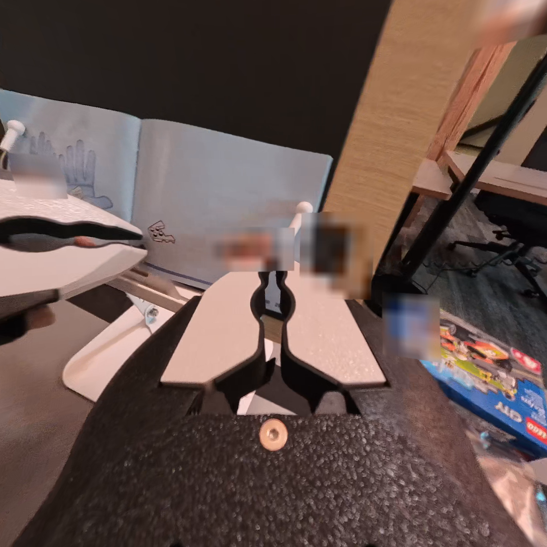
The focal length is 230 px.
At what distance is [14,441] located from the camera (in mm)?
226

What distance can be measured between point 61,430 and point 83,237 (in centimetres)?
22.3

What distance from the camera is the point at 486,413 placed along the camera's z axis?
261 millimetres

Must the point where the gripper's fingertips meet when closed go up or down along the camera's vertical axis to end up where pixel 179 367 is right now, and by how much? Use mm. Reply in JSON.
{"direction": "down", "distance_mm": 36}

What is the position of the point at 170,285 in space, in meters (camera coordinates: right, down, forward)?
(-0.077, 0.009, 0.172)

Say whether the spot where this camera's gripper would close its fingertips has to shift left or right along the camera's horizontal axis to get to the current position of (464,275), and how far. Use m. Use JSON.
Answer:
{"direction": "right", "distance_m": 1.513}

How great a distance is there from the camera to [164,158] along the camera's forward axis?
15.8cm

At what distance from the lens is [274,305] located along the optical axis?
6.19 inches

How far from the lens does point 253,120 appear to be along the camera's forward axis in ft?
0.452

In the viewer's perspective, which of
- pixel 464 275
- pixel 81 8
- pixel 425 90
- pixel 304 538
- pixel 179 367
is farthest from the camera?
pixel 464 275

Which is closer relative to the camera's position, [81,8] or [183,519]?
[183,519]

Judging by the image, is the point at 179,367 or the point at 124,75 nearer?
the point at 179,367

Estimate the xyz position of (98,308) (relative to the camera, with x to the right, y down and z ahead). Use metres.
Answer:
(-0.268, 0.053, 0.351)

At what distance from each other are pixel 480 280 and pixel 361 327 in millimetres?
2334

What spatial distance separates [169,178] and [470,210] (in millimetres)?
3911

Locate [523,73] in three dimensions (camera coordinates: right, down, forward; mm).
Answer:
(3976, -3187, 3654)

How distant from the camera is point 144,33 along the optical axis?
5.69 inches

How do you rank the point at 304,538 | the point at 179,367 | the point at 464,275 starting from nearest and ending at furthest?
the point at 304,538 → the point at 179,367 → the point at 464,275

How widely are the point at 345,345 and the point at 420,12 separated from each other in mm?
156

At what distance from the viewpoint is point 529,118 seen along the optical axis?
138.48 inches

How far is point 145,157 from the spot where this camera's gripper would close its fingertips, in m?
0.118

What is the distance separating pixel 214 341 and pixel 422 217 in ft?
9.969

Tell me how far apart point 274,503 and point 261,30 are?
19.5 cm

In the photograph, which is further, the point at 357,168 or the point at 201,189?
the point at 201,189

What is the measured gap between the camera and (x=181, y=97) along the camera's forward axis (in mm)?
147

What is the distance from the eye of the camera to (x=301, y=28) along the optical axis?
122 mm

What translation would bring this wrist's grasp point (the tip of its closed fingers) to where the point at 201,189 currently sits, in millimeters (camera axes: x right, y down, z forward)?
(-49, -48, 11)
